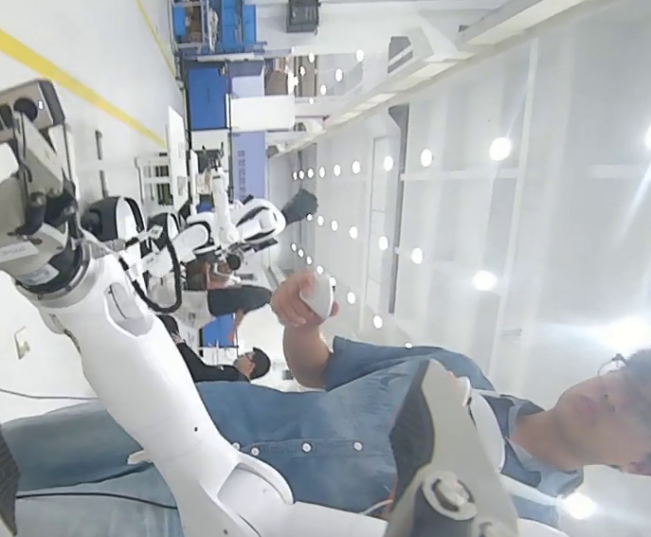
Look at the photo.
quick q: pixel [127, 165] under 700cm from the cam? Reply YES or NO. YES
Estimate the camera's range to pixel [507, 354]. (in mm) 4498mm
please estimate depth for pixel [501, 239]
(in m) 4.860m
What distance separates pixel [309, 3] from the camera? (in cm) 558.9cm
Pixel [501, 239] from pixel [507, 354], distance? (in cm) 110.3cm
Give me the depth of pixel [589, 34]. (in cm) 423.6cm
